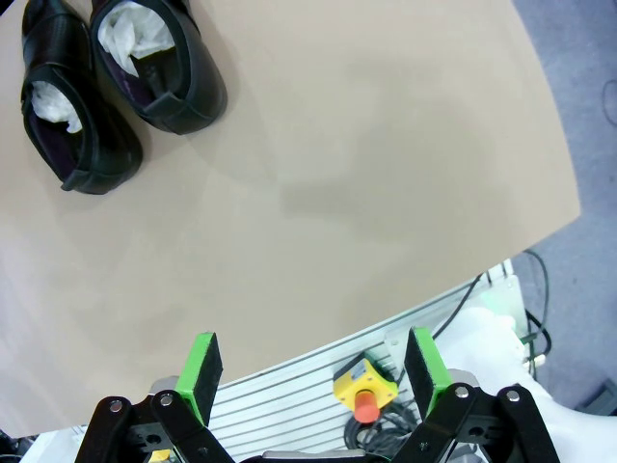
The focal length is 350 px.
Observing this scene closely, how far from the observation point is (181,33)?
226mm

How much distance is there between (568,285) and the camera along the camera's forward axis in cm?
130.1

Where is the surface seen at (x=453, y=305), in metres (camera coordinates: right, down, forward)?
(0.229, 0.105, 0.511)

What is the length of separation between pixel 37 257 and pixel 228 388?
15.54 inches

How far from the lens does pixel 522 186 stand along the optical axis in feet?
1.078

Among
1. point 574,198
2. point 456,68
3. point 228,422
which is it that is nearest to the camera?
point 456,68

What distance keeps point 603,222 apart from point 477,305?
4.369 ft

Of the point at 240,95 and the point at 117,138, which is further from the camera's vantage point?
the point at 240,95

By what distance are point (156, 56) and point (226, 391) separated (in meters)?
0.547

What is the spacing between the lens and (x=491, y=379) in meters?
0.383

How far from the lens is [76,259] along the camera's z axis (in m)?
0.363

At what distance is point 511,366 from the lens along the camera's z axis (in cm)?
39.0

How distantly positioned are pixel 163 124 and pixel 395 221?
235mm

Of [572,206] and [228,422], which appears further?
[228,422]

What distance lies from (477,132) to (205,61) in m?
0.265

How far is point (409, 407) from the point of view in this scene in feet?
1.885

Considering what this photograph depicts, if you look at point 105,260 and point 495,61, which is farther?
point 105,260

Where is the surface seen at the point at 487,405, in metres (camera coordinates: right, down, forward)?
(0.052, 0.049, 0.085)

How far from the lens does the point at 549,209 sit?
33.5 cm

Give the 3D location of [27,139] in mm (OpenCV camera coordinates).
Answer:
(-342, -121, 316)

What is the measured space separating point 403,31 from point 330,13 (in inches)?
2.83

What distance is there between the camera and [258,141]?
1.058 feet

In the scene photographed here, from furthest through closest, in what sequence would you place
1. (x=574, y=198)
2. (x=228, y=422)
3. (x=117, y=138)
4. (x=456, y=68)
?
(x=228, y=422), (x=574, y=198), (x=456, y=68), (x=117, y=138)
